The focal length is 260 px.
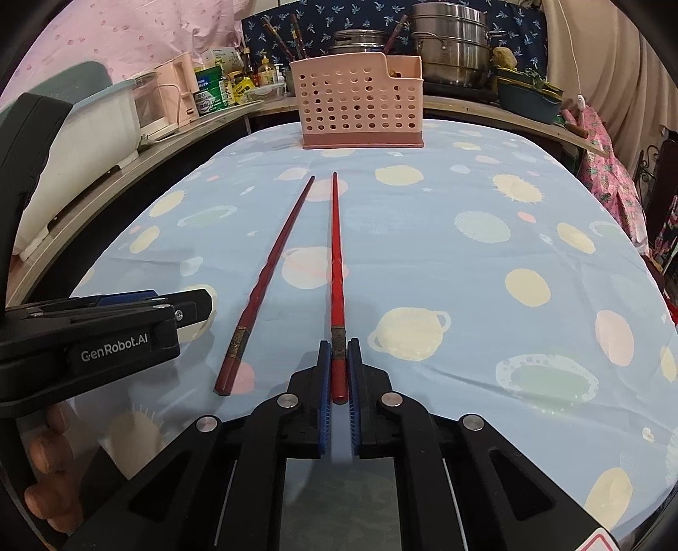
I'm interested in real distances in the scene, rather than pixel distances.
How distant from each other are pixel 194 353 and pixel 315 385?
0.304 ft

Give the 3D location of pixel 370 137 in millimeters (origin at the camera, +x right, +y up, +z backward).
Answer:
(42, 210, -333)

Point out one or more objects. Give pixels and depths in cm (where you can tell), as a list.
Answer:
- bright red chopstick (337, 263): 16.8 cm
- steel pots (451, 47)

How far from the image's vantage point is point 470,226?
0.189 m

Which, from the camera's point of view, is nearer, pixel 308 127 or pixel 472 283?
pixel 472 283

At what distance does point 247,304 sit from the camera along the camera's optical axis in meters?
0.157

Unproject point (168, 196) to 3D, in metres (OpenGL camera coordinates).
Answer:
(-0.264, 0.135, -0.322)

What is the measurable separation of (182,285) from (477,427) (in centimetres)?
20.4

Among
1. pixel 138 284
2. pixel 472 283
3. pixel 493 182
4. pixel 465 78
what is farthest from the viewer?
pixel 465 78

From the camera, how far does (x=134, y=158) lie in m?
0.372

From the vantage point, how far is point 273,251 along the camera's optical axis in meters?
0.188

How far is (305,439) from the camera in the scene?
62 mm

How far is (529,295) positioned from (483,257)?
43 millimetres

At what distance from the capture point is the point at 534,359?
0.354 feet

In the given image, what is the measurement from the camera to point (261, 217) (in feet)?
0.749

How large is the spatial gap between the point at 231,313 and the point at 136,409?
0.090m

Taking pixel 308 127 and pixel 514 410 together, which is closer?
pixel 514 410

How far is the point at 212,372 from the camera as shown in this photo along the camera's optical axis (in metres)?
0.126
